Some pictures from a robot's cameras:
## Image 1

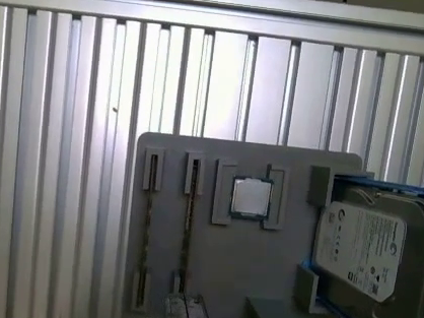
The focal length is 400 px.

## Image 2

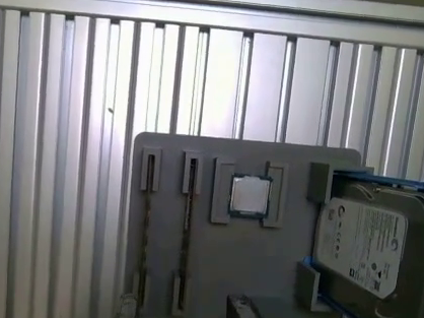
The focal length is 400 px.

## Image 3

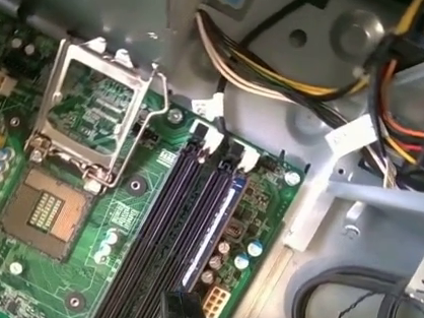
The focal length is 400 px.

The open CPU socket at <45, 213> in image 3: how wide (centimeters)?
4.2
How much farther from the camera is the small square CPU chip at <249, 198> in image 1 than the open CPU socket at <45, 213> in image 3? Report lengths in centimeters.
13.2
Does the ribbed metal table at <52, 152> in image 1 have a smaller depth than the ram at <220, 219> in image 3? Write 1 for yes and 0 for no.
0
